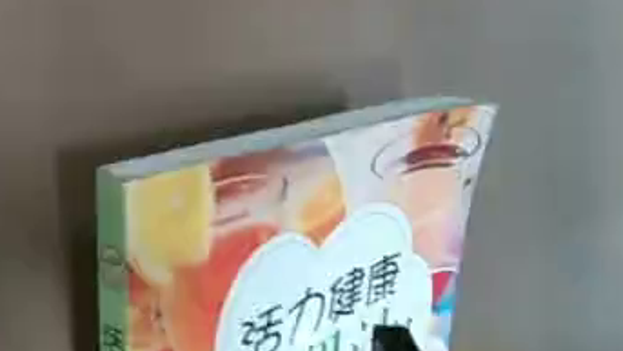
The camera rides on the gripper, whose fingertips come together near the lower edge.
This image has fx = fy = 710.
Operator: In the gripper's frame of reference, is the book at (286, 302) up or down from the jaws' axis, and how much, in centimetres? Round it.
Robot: down: 2 cm
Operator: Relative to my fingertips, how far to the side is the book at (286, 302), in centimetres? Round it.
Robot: right: 3 cm
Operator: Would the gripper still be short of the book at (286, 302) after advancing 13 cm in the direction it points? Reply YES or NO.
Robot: NO
